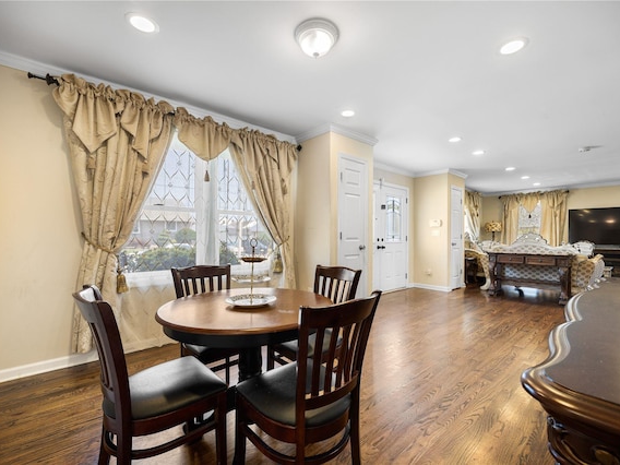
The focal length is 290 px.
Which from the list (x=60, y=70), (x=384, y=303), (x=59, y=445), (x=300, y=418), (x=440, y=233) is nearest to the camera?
(x=300, y=418)

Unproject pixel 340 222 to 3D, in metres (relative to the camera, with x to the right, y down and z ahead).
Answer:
(0.40, -0.13, 3.70)

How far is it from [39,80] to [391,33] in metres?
2.83

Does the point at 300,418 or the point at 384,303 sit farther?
the point at 384,303

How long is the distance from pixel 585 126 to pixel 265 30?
4.09m

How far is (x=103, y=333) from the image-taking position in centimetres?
108

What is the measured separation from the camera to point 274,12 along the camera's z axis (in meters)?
1.81

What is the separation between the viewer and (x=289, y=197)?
388 cm

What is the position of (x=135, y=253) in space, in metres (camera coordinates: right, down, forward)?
(-1.72, 0.21, 2.89)

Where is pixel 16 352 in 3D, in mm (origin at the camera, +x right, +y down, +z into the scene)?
(-2304, 942, 2322)

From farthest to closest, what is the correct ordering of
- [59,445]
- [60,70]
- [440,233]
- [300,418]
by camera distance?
[440,233] > [60,70] > [59,445] > [300,418]

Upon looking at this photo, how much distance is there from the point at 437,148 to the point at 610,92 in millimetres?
2066

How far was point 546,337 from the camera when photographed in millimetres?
3165

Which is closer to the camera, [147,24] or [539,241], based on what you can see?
[147,24]

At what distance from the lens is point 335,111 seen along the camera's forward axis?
3243mm

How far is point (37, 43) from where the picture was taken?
216 centimetres

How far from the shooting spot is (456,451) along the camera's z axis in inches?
59.8

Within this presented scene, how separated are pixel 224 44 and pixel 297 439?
2.48 metres

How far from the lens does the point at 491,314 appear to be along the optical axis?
163 inches

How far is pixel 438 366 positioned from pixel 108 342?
2.49 m

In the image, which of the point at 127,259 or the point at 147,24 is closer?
the point at 147,24

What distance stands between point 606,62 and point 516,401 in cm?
273

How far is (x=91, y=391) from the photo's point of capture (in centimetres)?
213
